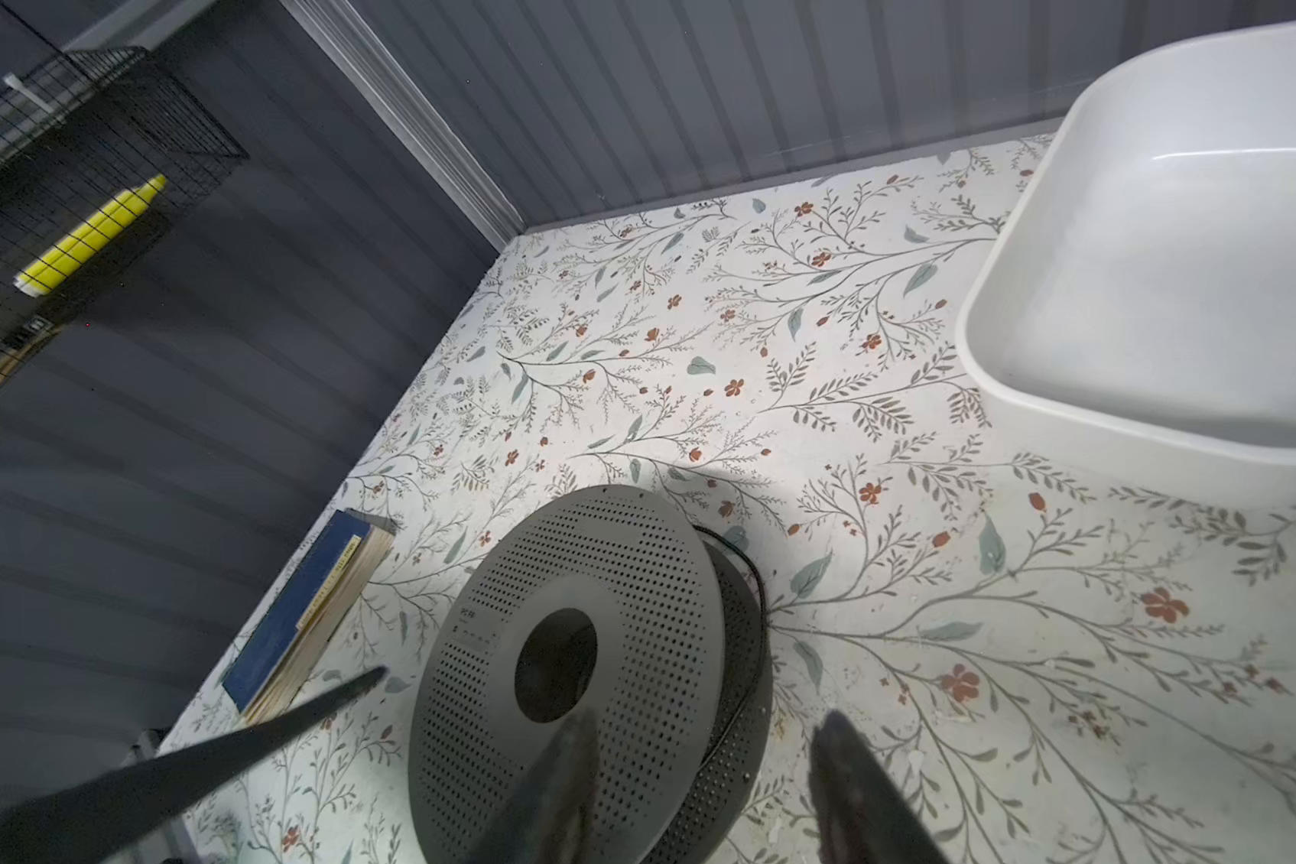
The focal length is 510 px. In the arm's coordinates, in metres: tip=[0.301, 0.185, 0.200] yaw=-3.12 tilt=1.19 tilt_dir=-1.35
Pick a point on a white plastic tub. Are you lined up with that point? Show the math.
White plastic tub: at (1216, 313)
Going straight down, the gripper lands at: (886, 823)
Offset right in the picture ≈ 0.217 m
Offset up in the picture ≈ 0.197 m
Picture right, in the arm's axes = (cos(yaw), sin(yaw)) = (cos(-3.12), sin(-3.12)) = (-1.000, -0.022)
Picture up, in the arm's axes = (-sin(yaw), cos(yaw)) = (0.022, -1.000)
Move = offset right × picture right + offset up × picture up = 0.217 × (-1.000, -0.022) + 0.197 × (0.022, -1.000) = (-0.213, -0.202) m
New position = tip + move = (0.301, 0.185) + (-0.213, -0.202) = (0.088, -0.017) m
Distance to move = √((-0.213)² + (-0.202)²) = 0.294 m
Lined up (within 0.02 m)? 0.294 ≥ 0.02, so no
